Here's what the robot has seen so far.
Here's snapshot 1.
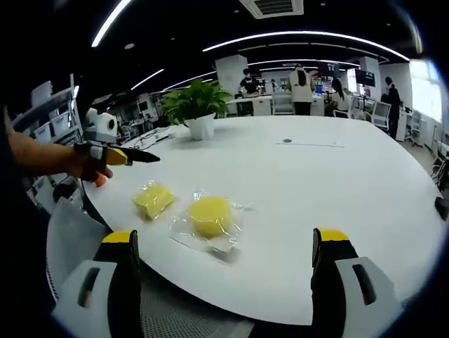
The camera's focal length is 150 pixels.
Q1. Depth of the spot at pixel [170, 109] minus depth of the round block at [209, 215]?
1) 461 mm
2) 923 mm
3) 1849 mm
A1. 1)

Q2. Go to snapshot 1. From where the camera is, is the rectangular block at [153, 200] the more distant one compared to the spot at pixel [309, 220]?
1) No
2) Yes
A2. 2)

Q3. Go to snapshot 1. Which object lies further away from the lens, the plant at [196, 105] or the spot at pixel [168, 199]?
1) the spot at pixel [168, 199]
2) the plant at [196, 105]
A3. 2)

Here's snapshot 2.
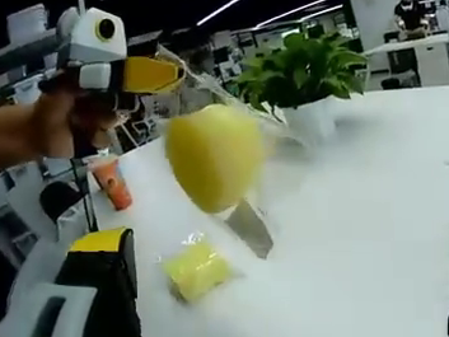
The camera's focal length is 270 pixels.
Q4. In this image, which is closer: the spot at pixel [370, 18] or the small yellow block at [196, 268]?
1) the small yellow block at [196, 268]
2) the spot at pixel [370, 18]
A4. 1)

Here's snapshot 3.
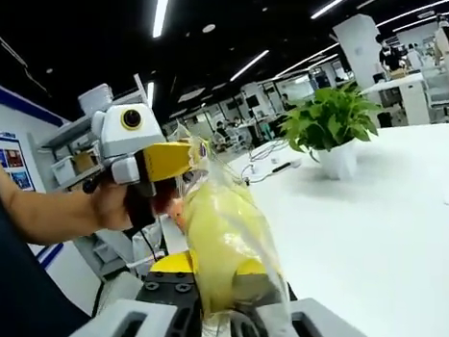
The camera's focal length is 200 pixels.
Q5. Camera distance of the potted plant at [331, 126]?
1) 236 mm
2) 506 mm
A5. 2)

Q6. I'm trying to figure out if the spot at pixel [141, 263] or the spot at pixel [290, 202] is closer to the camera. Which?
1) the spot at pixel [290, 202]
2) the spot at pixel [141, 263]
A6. 1)

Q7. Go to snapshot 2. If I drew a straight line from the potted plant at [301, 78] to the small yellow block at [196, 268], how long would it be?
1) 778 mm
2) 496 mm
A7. 2)

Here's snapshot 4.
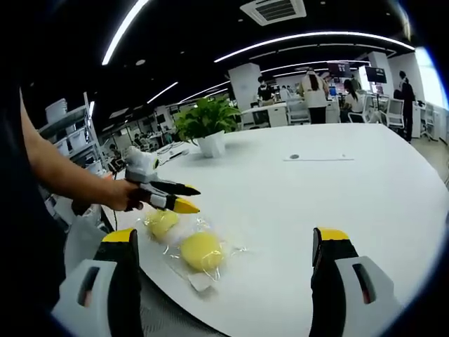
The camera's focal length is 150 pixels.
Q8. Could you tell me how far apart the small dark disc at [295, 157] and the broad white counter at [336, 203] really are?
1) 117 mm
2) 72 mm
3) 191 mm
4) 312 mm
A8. 4)

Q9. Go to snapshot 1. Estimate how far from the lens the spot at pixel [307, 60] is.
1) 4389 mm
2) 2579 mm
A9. 1)

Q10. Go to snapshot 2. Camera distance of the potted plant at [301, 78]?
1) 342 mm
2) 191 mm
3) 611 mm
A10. 3)

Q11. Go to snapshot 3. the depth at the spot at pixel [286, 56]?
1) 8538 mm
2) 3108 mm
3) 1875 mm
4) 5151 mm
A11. 4)

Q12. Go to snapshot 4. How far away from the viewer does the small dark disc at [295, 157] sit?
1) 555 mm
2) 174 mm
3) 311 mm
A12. 1)

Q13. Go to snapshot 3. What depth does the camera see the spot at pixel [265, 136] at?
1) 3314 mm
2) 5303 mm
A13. 2)

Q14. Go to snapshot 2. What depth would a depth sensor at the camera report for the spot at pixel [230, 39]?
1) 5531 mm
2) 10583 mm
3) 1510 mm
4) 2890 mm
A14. 1)

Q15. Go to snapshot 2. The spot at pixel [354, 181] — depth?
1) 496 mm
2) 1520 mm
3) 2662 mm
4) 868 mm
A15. 1)

